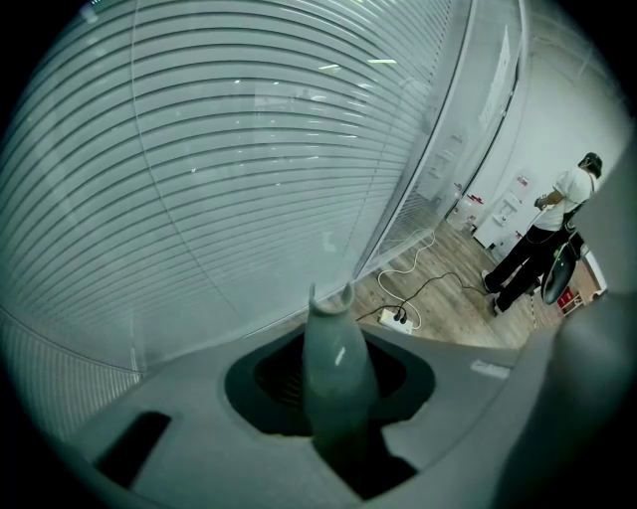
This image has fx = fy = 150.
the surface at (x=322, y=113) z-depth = 0.214 m
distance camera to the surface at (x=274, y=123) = 0.191 m
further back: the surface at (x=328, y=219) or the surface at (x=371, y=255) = The surface at (x=371, y=255)
